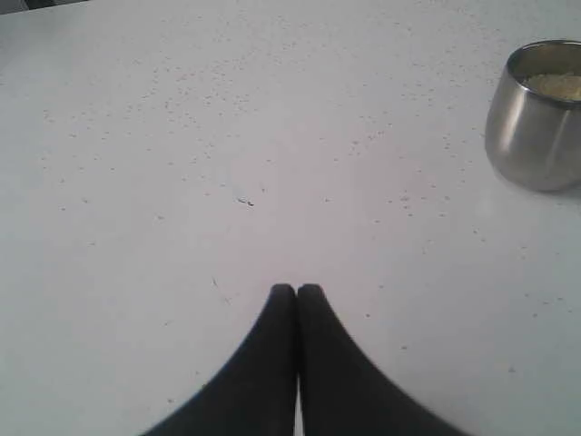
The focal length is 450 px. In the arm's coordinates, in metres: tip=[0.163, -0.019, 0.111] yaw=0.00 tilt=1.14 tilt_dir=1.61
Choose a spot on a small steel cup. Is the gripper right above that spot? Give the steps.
Small steel cup: at (533, 127)
Spot straight below the gripper: below the image
Offset right in the image ≈ 0.133 m
Offset up in the image ≈ 0.151 m
Image right, in the arm's axes = (cos(yaw), sin(yaw)) = (cos(0.00), sin(0.00)) = (1.000, 0.000)
Image up, in the arm's axes = (-sin(yaw), cos(yaw)) = (0.000, 1.000)
Move = offset right · image right + offset up · image up = 0.133 · (1.000, 0.000) + 0.151 · (0.000, 1.000) = (0.133, 0.151) m
New position = tip + move = (0.163, -0.019) + (0.133, 0.151) = (0.296, 0.132) m
Distance to move = √(0.133² + 0.151²) = 0.201 m
Lined up (within 0.02 m)? 0.201 ≥ 0.02, so no
